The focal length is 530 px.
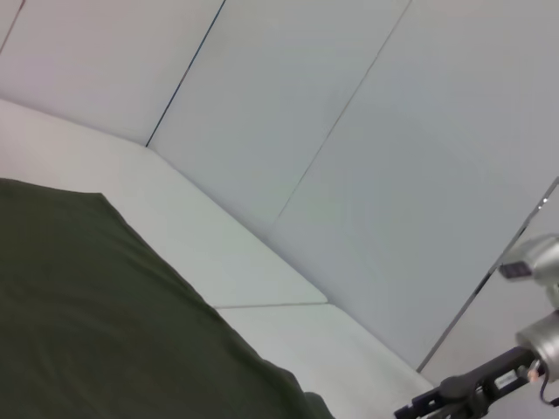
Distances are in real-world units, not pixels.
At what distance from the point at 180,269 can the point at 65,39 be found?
52.1 cm

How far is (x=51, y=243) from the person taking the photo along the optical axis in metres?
0.570

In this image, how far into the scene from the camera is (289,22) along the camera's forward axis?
1071mm

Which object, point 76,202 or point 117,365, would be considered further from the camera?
point 76,202

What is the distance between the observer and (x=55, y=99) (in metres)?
1.002

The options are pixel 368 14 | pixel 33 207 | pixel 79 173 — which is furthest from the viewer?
pixel 368 14

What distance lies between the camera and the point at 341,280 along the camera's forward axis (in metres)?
0.972

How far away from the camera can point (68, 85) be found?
3.297 ft

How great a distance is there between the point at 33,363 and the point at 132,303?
157mm

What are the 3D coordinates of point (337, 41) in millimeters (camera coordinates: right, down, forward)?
(122, -327, 1016)

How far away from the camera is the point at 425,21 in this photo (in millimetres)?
936

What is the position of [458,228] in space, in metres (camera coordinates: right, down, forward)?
(0.302, 0.025, 0.877)

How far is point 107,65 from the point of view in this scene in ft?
3.413

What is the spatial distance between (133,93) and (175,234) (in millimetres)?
442

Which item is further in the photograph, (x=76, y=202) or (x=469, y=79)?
(x=469, y=79)

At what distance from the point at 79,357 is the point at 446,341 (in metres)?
0.624

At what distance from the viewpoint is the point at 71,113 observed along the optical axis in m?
1.039

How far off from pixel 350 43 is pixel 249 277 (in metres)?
0.490

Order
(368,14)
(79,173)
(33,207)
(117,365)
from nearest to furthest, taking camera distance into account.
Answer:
1. (117,365)
2. (33,207)
3. (79,173)
4. (368,14)

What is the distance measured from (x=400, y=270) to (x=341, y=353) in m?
0.219

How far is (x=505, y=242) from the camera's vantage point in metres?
0.837

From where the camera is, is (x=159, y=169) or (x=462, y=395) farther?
(x=159, y=169)

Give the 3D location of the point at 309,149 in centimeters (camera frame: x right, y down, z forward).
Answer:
(7.0, -12.3, 102.9)
